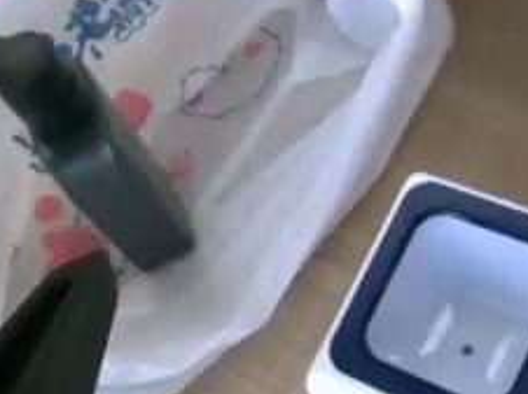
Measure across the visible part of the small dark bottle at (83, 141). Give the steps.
Physical span ≈ 13.4 cm
Edge pixels: (1, 35), (174, 258)
Span in the image = √((174 − 1)² + (258 − 35)²) = 282 px
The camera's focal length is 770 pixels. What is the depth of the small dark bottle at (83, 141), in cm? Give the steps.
Depth = focal length × physical span ÷ span in the image = 770 × 13.4 ÷ 282 = 36.6 cm
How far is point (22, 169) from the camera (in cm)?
43.4
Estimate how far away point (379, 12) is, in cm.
40.4
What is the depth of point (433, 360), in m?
0.307
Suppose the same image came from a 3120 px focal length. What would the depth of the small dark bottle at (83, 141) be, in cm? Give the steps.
Depth = focal length × physical span ÷ span in the image = 3120 × 13.4 ÷ 282 = 148.3 cm
